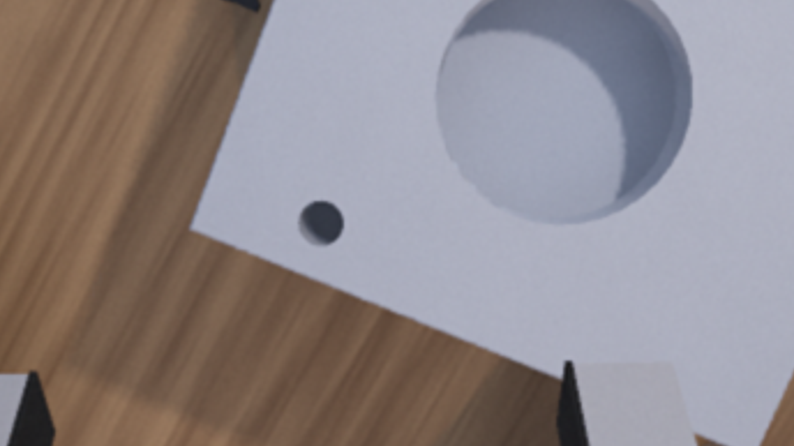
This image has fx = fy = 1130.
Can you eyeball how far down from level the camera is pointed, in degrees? 84 degrees
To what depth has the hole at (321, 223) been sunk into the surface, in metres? 0.015 m
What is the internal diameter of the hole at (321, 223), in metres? 0.009 m
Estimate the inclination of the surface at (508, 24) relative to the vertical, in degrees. 90 degrees
